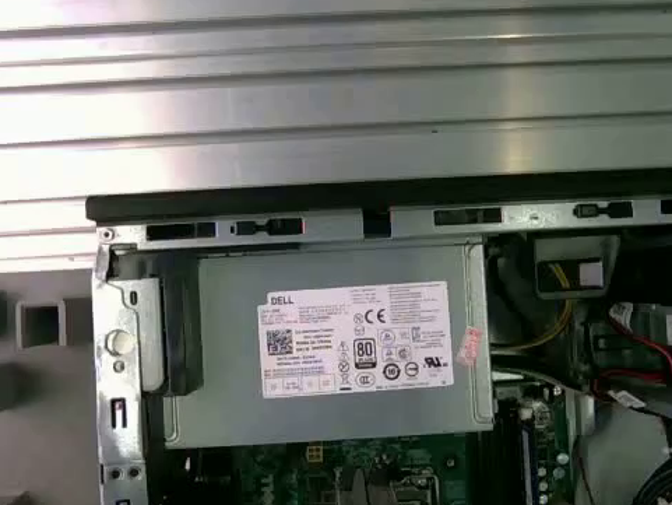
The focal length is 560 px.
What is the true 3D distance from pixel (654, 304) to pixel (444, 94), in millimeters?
Best guess: 194 millimeters.

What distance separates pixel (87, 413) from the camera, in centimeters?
Roughly 36.4 centimeters from the viewpoint.

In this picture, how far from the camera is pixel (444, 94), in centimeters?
Depth: 39.3 centimeters.

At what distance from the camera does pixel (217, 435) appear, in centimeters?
Around 21.8 centimeters.

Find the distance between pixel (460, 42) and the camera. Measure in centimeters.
Its depth is about 39.6 centimeters.

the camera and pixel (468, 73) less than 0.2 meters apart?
No.

